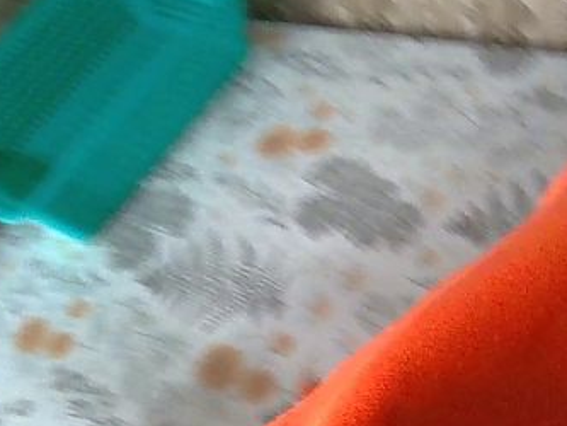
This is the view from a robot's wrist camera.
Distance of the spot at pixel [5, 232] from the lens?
29.3 inches
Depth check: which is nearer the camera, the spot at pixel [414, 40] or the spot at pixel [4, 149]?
the spot at pixel [414, 40]
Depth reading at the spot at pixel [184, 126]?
28.3 inches
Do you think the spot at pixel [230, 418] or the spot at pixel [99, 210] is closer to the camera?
the spot at pixel [230, 418]
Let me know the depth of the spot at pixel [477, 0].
24.7 inches
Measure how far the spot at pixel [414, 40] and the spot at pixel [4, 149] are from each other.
19.0 inches
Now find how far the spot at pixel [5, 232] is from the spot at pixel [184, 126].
9.3 inches
